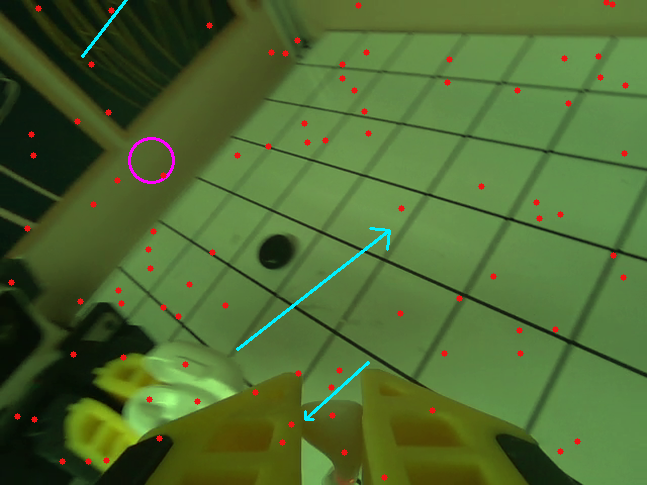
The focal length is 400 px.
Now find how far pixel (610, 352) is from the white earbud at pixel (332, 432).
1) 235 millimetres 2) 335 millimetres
2
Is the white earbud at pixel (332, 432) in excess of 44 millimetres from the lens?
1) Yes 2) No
1
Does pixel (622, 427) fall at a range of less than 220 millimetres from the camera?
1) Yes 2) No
2
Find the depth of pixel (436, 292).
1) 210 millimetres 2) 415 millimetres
2
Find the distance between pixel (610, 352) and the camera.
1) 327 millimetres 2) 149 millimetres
1
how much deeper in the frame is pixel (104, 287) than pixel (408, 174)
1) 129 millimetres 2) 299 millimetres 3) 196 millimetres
1
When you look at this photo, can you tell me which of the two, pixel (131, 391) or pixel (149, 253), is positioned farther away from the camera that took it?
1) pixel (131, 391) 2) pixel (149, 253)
2
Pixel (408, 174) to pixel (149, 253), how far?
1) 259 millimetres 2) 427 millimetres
2
